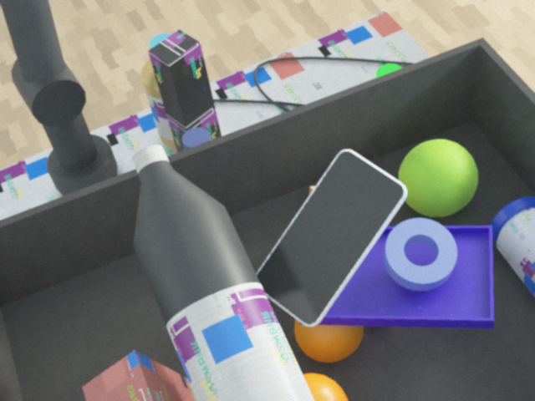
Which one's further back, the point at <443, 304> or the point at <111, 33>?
the point at <111, 33>
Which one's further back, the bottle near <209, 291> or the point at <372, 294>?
the point at <372, 294>
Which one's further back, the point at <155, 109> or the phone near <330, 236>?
the point at <155, 109>
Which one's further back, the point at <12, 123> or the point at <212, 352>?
the point at <12, 123>
